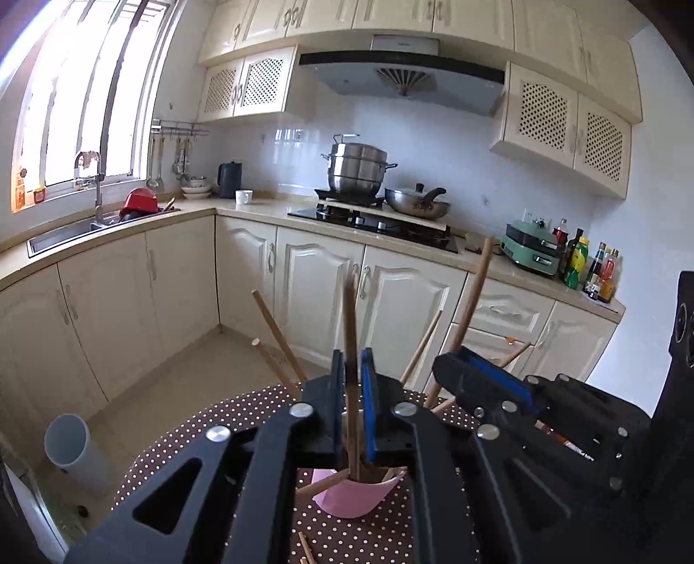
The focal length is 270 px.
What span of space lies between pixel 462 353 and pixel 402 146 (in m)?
1.51

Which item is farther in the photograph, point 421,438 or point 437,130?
point 437,130

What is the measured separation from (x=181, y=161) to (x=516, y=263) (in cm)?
205.6

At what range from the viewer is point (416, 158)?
134.0cm

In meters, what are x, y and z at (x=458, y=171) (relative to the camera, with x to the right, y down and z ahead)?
(0.609, -0.672, 1.288)

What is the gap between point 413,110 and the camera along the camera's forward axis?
123.7 centimetres

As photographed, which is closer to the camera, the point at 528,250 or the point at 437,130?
the point at 528,250

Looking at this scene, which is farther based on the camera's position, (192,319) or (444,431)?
(192,319)

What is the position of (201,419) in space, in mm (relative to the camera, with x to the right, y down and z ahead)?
(-194, 168, 285)

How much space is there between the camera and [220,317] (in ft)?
4.80

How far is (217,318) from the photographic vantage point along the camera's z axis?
146.2 centimetres

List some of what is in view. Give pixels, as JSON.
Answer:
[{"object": "dotted desk", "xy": [207, 425]}]

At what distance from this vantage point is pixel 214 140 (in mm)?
1561

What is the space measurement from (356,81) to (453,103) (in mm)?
531

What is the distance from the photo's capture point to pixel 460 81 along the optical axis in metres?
0.79

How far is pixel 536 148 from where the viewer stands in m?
0.85

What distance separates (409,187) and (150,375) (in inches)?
66.85

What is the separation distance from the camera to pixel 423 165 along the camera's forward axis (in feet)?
4.40
